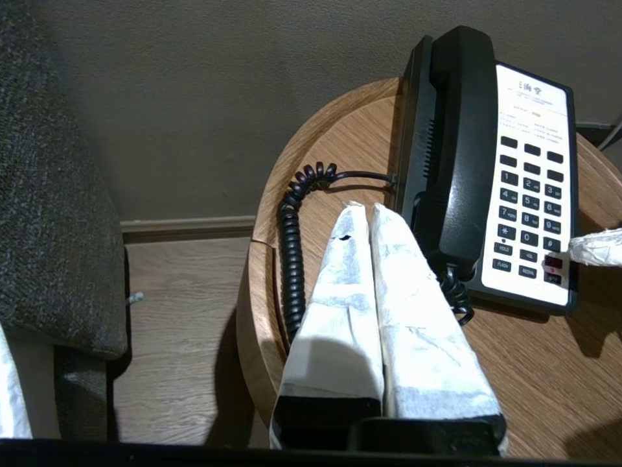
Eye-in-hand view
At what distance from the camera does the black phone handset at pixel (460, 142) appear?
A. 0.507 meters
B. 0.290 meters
B. 0.290 meters
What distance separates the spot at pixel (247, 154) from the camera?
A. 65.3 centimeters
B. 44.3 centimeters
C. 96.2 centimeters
A. 65.3 centimeters
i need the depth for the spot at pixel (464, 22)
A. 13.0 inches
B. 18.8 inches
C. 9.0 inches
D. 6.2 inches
B. 18.8 inches
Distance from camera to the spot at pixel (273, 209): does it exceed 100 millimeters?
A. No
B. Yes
B. Yes
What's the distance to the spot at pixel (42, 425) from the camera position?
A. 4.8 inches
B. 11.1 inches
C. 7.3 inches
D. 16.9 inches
D. 16.9 inches
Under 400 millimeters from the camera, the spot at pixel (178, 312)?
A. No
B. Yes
A. No
